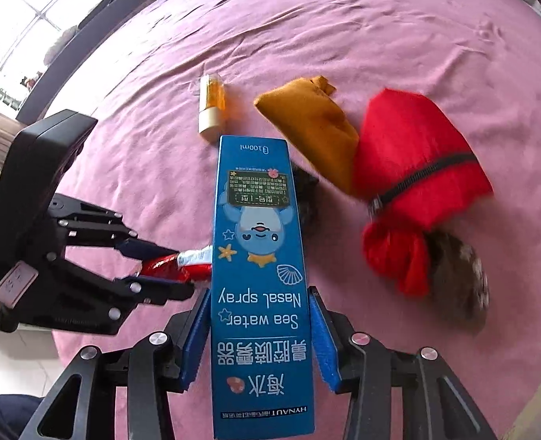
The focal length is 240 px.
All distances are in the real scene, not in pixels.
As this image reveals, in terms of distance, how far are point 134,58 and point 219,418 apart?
79.3 cm

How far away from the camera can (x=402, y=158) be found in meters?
0.134

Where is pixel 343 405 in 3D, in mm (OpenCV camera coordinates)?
(66, 156, 154)

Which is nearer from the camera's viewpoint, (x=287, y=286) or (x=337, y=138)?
(x=287, y=286)

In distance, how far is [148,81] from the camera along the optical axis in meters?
0.397

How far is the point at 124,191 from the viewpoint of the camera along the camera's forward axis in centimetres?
30.9

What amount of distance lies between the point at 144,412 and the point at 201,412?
20.4 cm

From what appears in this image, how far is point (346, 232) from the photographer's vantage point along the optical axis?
0.202 metres

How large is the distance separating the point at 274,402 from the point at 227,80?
0.383m

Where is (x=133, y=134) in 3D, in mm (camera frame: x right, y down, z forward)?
(-231, -149, 347)

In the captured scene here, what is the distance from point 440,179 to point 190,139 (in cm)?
28.7

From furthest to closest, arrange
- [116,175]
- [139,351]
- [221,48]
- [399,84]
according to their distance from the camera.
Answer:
[221,48] → [116,175] → [399,84] → [139,351]

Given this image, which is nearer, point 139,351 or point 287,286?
point 139,351

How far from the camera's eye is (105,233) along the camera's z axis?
0.176 meters

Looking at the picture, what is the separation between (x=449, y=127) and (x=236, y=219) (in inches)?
6.22

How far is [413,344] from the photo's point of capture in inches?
6.14

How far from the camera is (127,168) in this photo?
12.73 inches

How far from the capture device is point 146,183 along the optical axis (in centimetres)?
29.7

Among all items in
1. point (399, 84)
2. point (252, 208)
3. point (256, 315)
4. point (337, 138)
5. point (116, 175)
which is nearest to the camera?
point (256, 315)

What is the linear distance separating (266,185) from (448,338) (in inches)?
7.79

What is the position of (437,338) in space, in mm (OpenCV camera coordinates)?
(144, 97, 151)

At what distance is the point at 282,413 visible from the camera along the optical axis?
0.081 m

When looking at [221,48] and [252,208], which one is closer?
[252,208]
